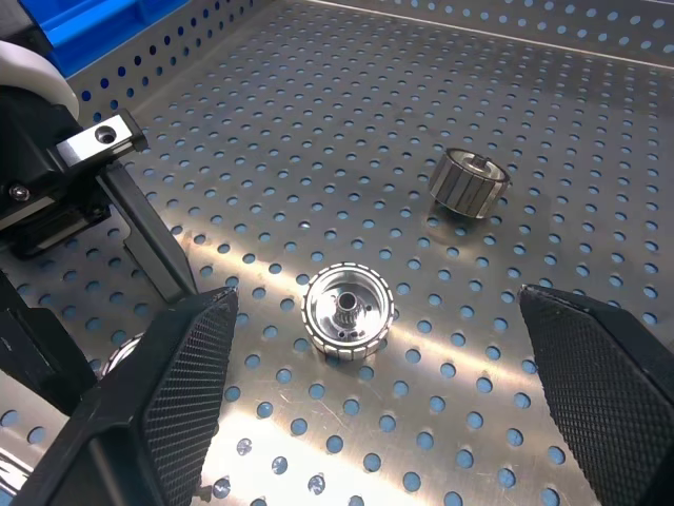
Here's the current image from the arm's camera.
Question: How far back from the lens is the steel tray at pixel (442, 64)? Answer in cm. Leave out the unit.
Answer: 39.5

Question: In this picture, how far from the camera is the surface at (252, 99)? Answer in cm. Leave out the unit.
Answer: 36.4

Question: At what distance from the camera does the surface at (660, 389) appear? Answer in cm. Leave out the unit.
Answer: 6.1

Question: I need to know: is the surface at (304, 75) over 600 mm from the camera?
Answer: Nope.

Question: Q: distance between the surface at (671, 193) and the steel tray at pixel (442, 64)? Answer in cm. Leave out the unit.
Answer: 21.7

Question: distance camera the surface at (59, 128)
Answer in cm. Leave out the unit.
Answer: 13.8

